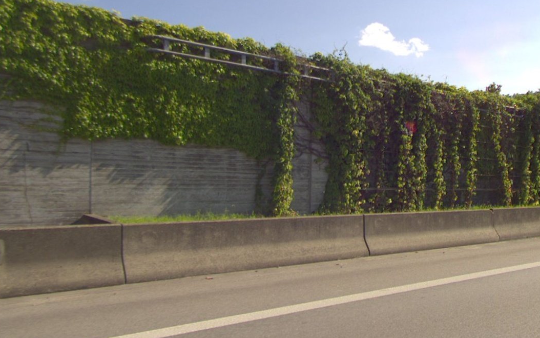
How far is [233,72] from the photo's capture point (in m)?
11.1

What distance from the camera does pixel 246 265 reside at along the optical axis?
29.2ft

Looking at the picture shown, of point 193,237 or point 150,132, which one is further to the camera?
point 150,132

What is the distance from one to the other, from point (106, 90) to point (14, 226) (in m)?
3.23

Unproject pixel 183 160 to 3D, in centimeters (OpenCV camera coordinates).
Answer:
(-171, -16, 1060)

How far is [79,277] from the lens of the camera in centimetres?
750

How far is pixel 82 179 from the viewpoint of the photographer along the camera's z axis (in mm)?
9623

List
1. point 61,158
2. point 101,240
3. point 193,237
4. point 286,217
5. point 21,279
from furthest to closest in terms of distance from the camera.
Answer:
1. point 286,217
2. point 61,158
3. point 193,237
4. point 101,240
5. point 21,279

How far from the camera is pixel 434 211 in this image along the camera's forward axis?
11.9m

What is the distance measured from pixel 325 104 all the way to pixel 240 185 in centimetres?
294

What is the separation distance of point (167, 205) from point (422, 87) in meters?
7.59

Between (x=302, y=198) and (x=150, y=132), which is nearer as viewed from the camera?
(x=150, y=132)

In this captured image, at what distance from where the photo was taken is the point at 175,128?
10377 mm

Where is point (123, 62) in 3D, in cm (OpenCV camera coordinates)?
(-264, -187, 986)

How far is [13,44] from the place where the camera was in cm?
894

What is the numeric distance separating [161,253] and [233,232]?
1.32 m

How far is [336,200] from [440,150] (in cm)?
392

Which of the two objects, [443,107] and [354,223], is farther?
[443,107]

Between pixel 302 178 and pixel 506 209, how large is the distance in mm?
6226

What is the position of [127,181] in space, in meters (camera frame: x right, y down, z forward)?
(-2.64, 0.24, 10.03)

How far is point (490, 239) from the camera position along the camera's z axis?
12857mm

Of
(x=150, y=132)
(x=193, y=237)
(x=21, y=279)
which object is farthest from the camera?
(x=150, y=132)

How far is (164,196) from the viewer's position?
10410mm
